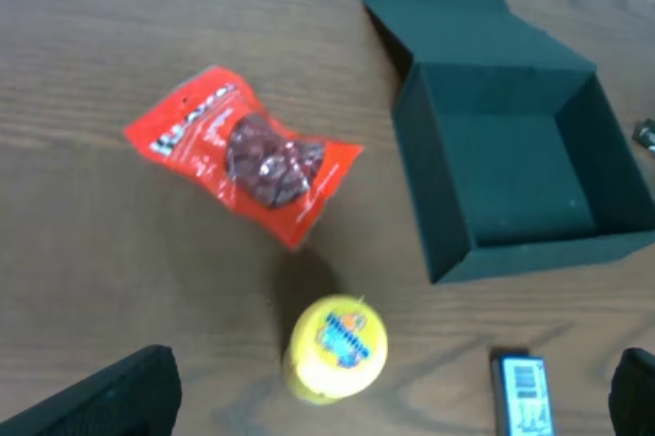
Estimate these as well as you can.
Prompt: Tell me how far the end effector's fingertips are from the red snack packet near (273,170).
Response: 0.305 m.

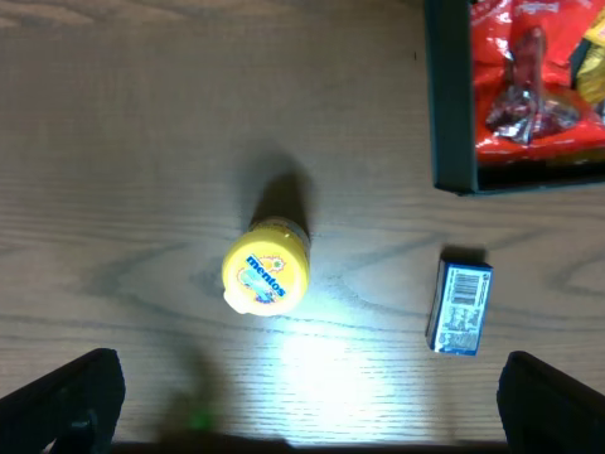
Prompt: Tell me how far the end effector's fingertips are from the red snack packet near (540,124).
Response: 0.267 m.

